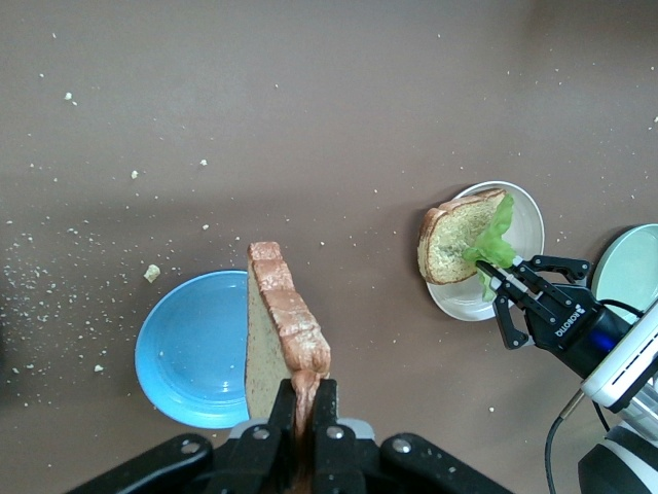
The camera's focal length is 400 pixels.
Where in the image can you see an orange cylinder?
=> no orange cylinder in this image
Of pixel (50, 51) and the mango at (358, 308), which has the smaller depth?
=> mango not visible
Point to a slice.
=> (279, 333)
